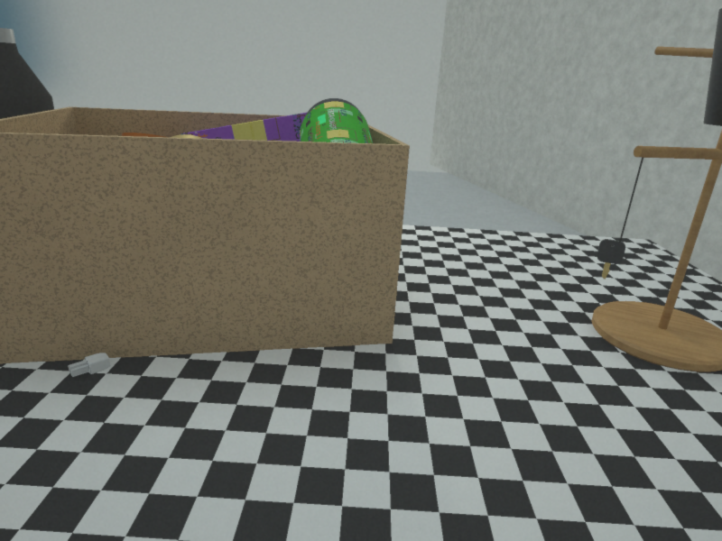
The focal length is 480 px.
measured depth of the key at pixel [610, 253] ... 0.534 m
measured depth of the spot at [339, 230] ... 0.481 m
measured depth of the plug at pixel [90, 364] ... 0.455 m
measured depth of the spot at [217, 230] ... 0.458 m
measured depth of the spot at [377, 288] ... 0.514 m
measured depth of the spot at [139, 362] ... 0.483 m
farther from viewpoint the spot at [140, 132] vs the spot at [227, 481] ... the spot at [140, 132]
depth at the spot at [128, 257] ... 0.452 m
